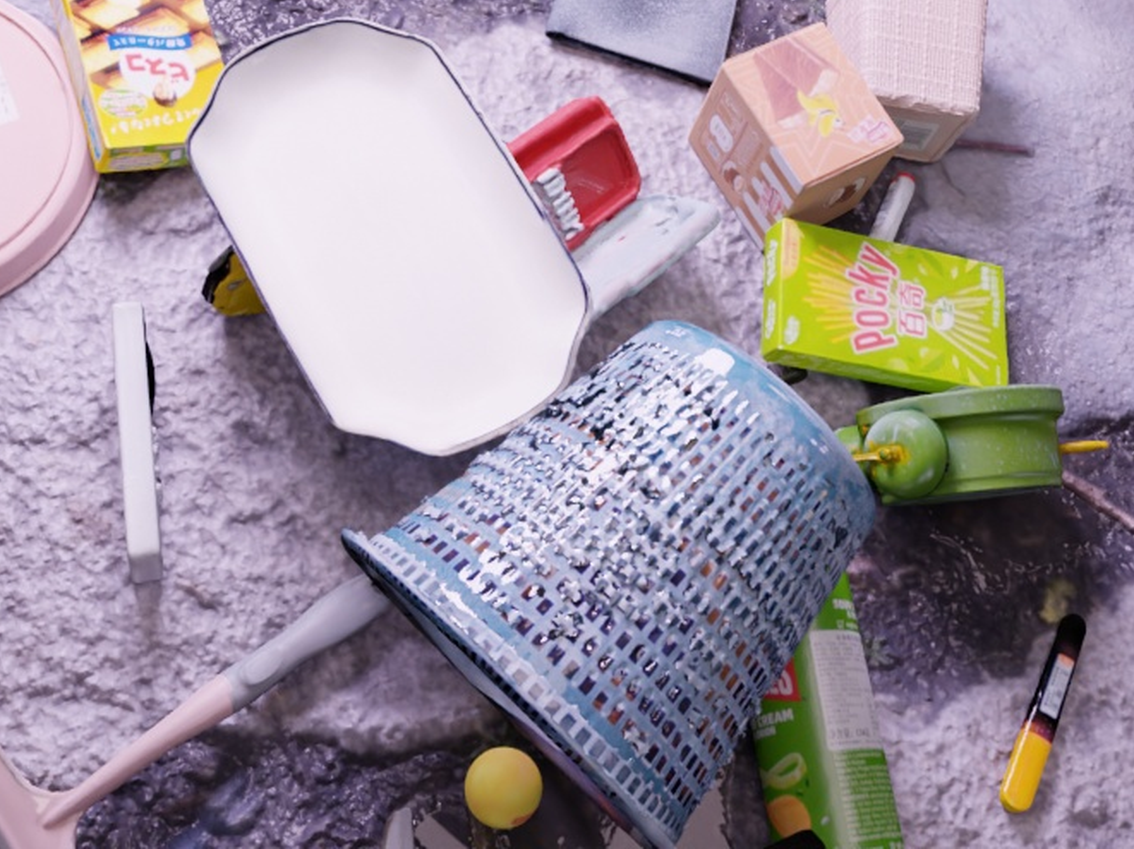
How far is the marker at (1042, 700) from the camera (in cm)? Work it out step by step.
Edges: (1077, 614), (1011, 813)
Real size parallel to the image plane: about 11.9 cm
Size in pixels = sqrt((1077 - 1011)^2 + (813 - 614)^2) = 210 px
Focal length: about 1570 px
Distance from the camera = focal length * real size / size in pixels = 1570 * 11.9 / 210 = 89.0 cm
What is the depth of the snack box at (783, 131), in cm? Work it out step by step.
Edges: (734, 54), (846, 211)
Real size parallel to the image plane: about 12.0 cm
Size in pixels = sqrt((846 - 734)^2 + (211 - 54)^2) = 193 px
Distance from the camera = focal length * real size / size in pixels = 1570 * 12.0 / 193 = 97.6 cm
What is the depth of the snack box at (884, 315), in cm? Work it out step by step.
Edges: (762, 287), (1006, 334)
Real size parallel to the image plane: about 15.2 cm
Size in pixels = sqrt((1006 - 762)^2 + (334 - 287)^2) = 248 px
Distance from the camera = focal length * real size / size in pixels = 1570 * 15.2 / 248 = 96.2 cm
